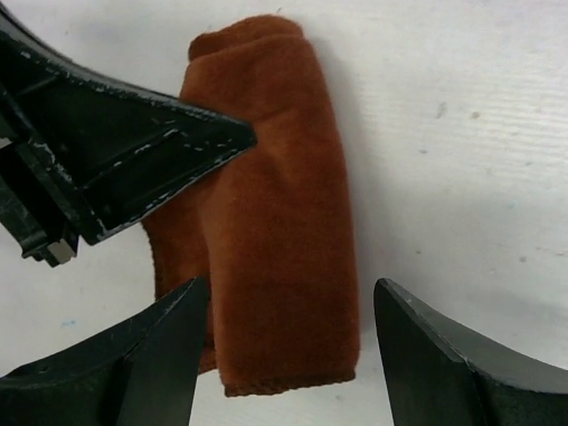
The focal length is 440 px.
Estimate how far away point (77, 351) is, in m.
0.09
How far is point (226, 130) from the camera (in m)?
0.20
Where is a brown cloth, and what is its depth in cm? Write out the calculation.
Position in the image: (264, 228)
Opposite edges: (224, 29), (268, 394)
Span in the image = sqrt((268 - 224)^2 + (394 - 29)^2) = 368 px
Actual span: about 16.0 cm
Distance = focal length * actual span / span in the image = 440 * 16.0 / 368 = 19.1 cm
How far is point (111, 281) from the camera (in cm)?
30.6
